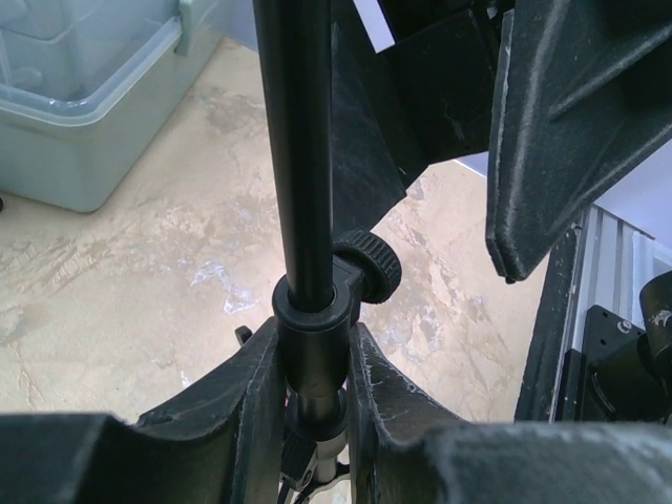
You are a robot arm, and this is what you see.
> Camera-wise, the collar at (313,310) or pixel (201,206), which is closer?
The collar at (313,310).
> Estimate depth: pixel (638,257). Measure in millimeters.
Approx. 566 mm.
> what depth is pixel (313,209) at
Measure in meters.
Approx. 0.083 m.
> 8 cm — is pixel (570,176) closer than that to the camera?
No.
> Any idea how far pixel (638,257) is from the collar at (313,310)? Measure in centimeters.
Approx. 60.6 cm.
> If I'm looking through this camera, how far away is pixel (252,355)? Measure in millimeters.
Approx. 105 mm.
